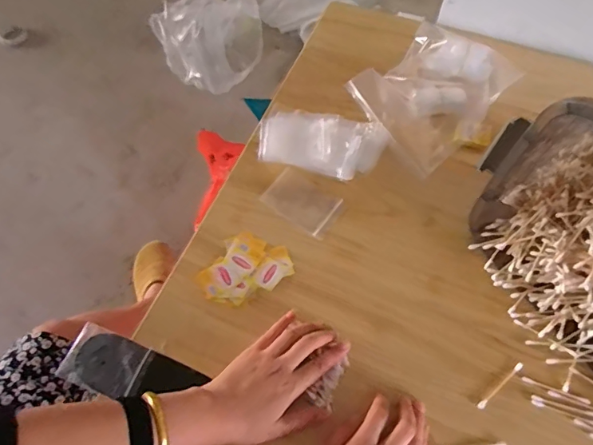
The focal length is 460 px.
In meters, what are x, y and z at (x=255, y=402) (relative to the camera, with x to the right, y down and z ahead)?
(-0.041, 0.184, 0.482)

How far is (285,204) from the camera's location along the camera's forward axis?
631mm

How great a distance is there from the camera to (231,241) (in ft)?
2.013

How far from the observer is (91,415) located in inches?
15.65

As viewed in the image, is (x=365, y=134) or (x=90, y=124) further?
(x=90, y=124)

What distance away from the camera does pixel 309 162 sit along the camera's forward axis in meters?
0.645

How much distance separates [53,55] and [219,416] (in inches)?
50.99

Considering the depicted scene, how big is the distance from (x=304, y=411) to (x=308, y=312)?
118 mm

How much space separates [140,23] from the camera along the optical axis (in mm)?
1424

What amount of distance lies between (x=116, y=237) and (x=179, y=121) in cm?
39.5

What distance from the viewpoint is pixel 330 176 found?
2.096 ft

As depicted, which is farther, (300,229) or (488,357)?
(300,229)

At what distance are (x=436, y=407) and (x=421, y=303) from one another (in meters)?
0.121

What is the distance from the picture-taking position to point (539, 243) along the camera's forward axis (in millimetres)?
549

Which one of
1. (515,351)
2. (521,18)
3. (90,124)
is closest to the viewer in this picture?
(515,351)

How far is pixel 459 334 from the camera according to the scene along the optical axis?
0.557 m

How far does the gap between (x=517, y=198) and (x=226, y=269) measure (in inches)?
14.68

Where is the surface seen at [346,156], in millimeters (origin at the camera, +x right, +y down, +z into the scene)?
(70, -92, 640)

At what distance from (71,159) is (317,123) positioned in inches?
32.69

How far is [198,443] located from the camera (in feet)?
1.461

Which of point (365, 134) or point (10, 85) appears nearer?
point (365, 134)

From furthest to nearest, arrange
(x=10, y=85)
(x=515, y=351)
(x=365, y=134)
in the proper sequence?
(x=10, y=85), (x=365, y=134), (x=515, y=351)

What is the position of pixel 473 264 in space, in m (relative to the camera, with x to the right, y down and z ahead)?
(0.226, 0.053, 0.586)
